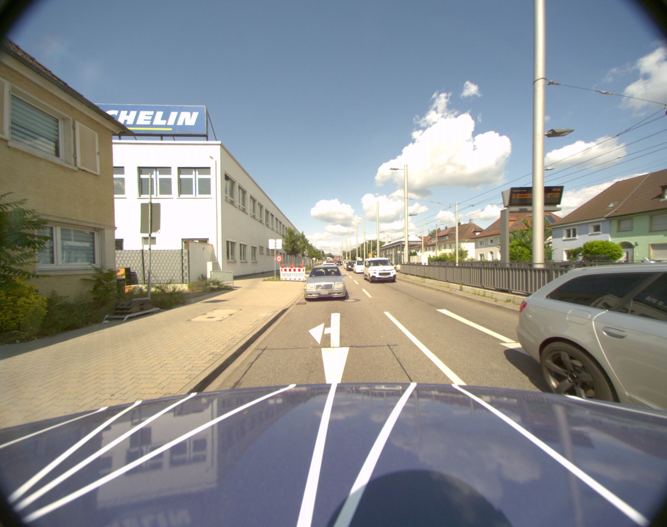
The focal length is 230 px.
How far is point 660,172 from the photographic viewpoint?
25.9m

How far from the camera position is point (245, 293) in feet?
39.0

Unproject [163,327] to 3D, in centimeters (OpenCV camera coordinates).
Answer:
(-418, 151, 573)

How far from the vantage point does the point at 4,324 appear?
14.2 feet

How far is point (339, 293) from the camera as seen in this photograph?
977cm

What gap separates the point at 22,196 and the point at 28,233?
875 mm

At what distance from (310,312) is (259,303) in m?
2.71

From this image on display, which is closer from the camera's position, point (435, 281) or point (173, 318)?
point (173, 318)

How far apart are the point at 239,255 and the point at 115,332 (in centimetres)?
1546

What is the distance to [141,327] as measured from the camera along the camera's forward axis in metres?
5.74

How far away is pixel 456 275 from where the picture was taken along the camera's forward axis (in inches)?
419

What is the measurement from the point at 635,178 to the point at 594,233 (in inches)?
315

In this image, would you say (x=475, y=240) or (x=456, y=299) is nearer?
(x=456, y=299)

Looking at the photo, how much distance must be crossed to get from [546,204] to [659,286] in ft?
24.3

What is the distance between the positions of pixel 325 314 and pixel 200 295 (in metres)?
7.45

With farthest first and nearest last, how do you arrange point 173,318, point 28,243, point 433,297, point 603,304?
point 433,297 → point 173,318 → point 28,243 → point 603,304

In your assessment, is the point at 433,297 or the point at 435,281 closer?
the point at 433,297

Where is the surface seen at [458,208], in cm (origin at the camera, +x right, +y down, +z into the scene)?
(1609, -753, 3053)

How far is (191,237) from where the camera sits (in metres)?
16.8

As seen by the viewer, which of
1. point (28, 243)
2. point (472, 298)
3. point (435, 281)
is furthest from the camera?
point (435, 281)

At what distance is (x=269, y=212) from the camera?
104 ft

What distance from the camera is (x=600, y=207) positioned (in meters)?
29.1

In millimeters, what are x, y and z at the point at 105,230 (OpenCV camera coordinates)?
(-7366, -1157, 7524)
